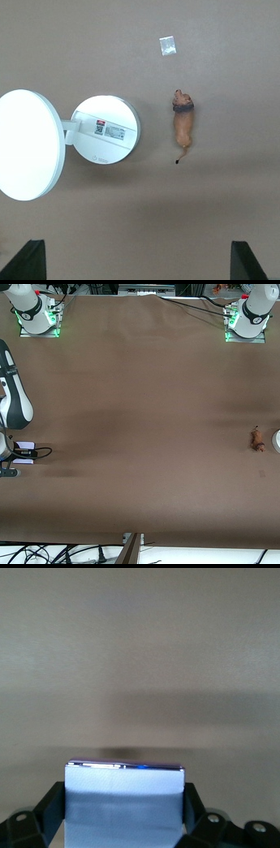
[request] Is the spot at pixel column 30, row 223 more distant from the camera than 50 inches?
[reply] No.
[request] Need the farther of the spot at pixel column 58, row 175 and the spot at pixel column 196, row 70 from the camera.
[reply] The spot at pixel column 196, row 70.
[request] i need the depth for the lion statue at column 182, row 121
(Unit: inches) No need to be exact.
[reply] 20 inches.
[request] The spot at pixel column 33, row 47: less than 50 inches from camera?
[reply] Yes.
[request] Say the depth of the spot at pixel column 141, row 274. (Unit: inches) No need to be exact.
[reply] 23 inches.
